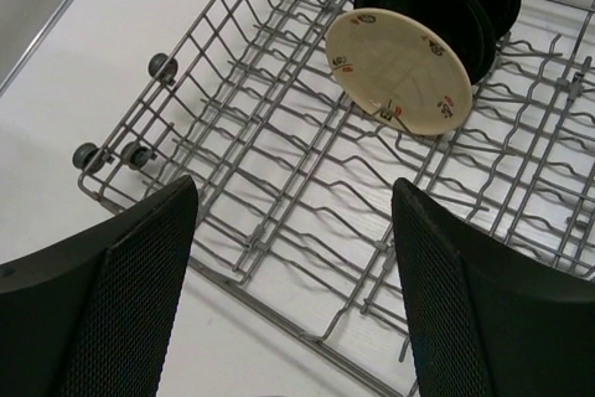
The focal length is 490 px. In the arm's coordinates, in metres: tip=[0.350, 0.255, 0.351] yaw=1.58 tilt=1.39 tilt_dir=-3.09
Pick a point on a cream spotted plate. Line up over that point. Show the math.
Cream spotted plate: pixel (398, 71)
Spot straight below the gripper: (398, 324)
Gap right in the image ~ 0.024 m
Gap up in the image ~ 0.219 m
Image right, in the arm's axes = (cos(yaw), sin(yaw)) = (cos(1.58), sin(1.58)) = (-0.009, 1.000)
Image up, in the arm's axes = (-sin(yaw), cos(yaw)) = (-1.000, -0.009)
Move = gap right * image right + gap up * image up = 0.024 * (-0.009, 1.000) + 0.219 * (-1.000, -0.009) = (-0.219, 0.022) m
New position = tip + move = (0.350, 0.255) + (-0.219, 0.022) = (0.131, 0.277) m
Length of the move = sqrt((-0.219)**2 + 0.022**2) = 0.220 m
Lined up already (within 0.02 m)? 0.220 >= 0.02, so no
